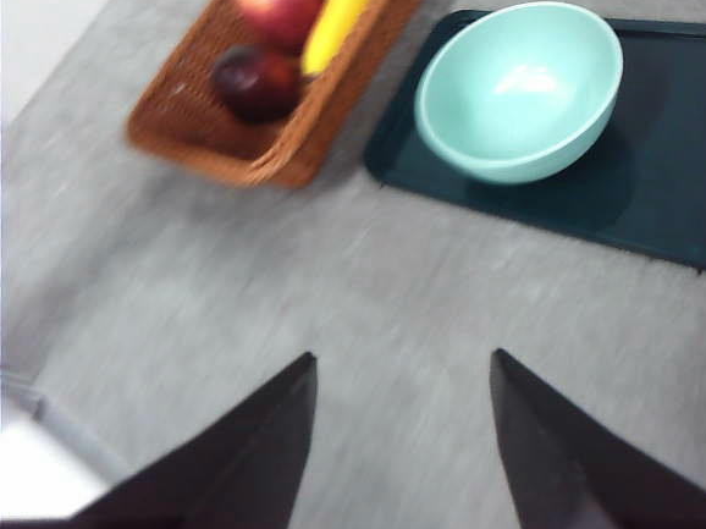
> Is the basket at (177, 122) located at the right of the gripper, in this picture? Yes or no?
no
> Distance from the jaw tips to the bowl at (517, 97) along the approach axis? Use a full sentence.
Counting only the direction the gripper points, the bowl is ahead of the jaw tips by 284 mm.
> Would you say the end effector should go up or down, in its camera view, to point directly at the bowl? Use a full sentence.
Going by the hand-eye camera, the hand must shift toward the bowl up.
> How much space is there between your fingertips and the dark tray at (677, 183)? Use a full sentence.
The gap between the jaw tips and the dark tray is about 255 mm.
